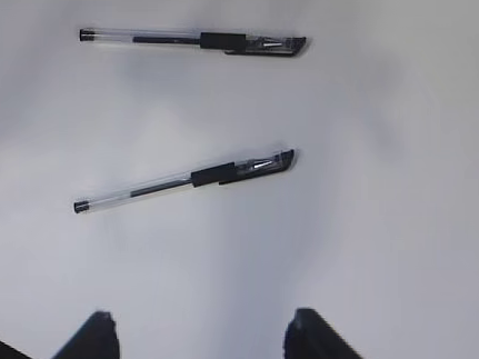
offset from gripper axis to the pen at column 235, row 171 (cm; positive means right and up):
(+3, -5)
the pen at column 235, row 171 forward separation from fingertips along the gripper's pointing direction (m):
0.23
